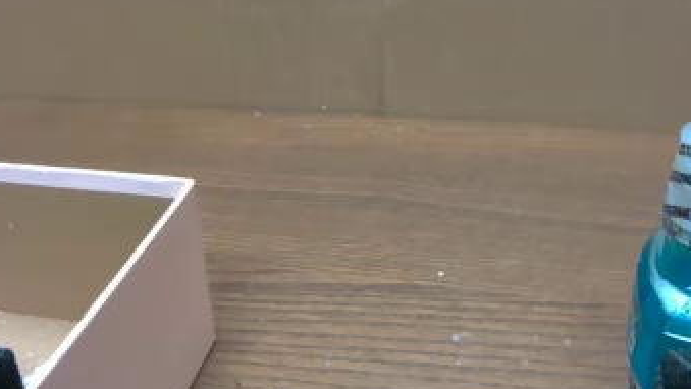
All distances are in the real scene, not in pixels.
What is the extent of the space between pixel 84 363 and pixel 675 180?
200mm

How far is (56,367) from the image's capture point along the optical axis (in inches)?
8.44

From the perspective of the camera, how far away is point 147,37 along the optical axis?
2.119 feet

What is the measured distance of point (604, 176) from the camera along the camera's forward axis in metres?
0.53

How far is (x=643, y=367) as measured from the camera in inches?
8.09

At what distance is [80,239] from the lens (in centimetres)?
35.6

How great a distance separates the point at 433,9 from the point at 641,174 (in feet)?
0.72

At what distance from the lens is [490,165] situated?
1.786 ft

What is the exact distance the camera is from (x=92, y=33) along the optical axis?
0.66 m

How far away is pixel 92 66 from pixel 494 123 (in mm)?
412

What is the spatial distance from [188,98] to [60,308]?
0.33 meters

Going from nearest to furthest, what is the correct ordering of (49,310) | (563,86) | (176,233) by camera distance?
(176,233), (49,310), (563,86)

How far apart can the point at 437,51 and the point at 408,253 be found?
9.25 inches

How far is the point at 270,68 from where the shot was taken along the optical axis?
63.9cm

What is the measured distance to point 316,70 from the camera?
2.066 ft

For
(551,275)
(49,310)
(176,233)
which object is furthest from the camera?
(551,275)

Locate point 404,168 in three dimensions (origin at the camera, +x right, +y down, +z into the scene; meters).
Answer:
(0.048, -0.023, 0.544)

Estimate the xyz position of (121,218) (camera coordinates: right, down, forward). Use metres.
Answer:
(-0.116, 0.012, 0.340)

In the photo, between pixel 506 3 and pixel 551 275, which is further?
pixel 506 3

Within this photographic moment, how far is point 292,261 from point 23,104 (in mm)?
419

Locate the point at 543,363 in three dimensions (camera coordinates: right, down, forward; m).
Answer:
(0.103, 0.087, 0.355)

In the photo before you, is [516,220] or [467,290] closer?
[467,290]

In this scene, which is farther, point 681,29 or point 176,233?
point 681,29
